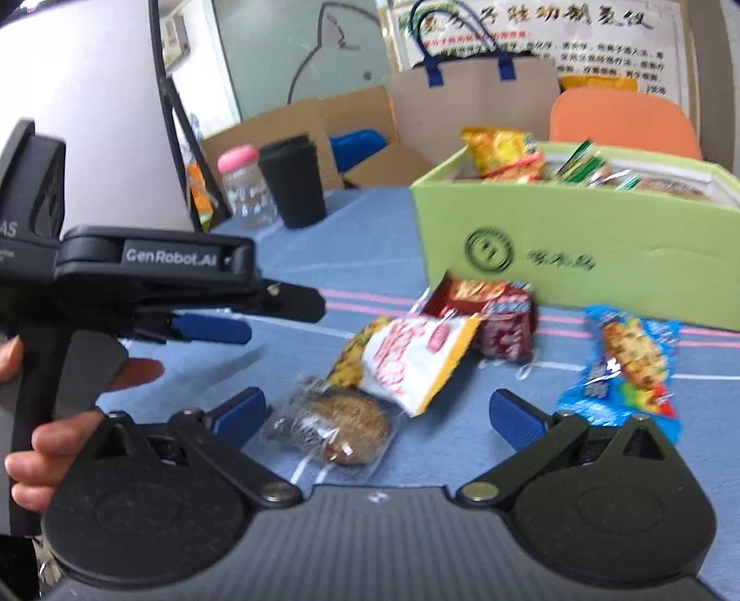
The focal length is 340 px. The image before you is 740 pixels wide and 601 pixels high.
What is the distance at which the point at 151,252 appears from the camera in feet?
0.322

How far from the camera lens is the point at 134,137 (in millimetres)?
547

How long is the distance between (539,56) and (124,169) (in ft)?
3.659

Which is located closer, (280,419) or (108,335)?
(108,335)

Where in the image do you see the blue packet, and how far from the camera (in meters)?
(629, 364), 0.139 meters

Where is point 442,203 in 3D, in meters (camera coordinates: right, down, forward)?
(0.041, -0.072, 0.227)

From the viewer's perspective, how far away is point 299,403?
0.573 ft

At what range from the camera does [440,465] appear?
6.11 inches

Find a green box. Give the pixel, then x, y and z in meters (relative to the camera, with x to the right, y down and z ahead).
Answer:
[601,258], at (0.142, -0.033, 0.190)

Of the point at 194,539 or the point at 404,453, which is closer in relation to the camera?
the point at 194,539

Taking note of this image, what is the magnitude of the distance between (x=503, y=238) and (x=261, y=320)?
0.212 metres

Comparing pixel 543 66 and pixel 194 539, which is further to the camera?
pixel 543 66

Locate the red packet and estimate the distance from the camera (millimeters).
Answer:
(490,315), 196 millimeters

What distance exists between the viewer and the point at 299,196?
0.444 meters

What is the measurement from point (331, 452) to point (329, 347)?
105mm

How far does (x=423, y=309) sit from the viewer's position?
0.220 m

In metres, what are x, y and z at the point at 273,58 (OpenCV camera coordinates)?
(-0.459, -1.054, 1.116)

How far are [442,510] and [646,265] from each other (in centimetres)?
21.1

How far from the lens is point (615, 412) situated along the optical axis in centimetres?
13.4

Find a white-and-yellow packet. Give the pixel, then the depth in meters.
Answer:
(411, 361), 0.178 meters

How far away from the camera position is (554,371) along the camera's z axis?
184 mm
